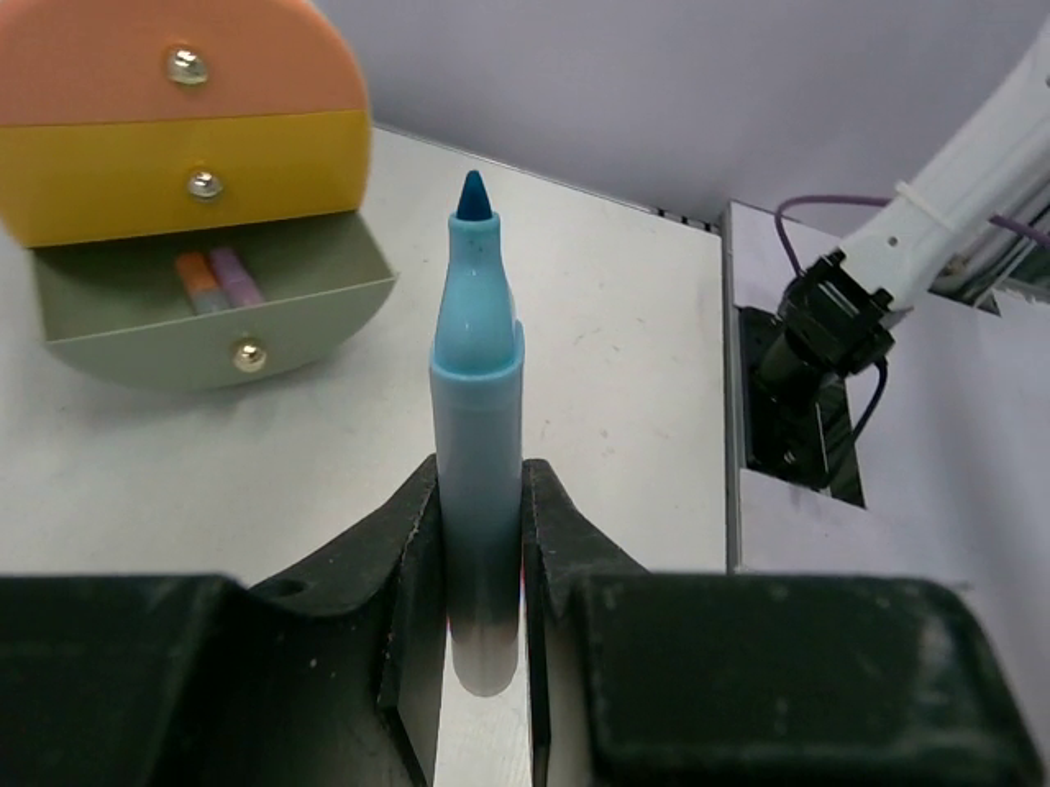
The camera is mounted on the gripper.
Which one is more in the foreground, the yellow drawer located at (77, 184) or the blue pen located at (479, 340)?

The blue pen

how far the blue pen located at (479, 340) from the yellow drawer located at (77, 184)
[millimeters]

Roughly 394 millimeters

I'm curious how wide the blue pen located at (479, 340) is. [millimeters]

Roughly 14 millimeters

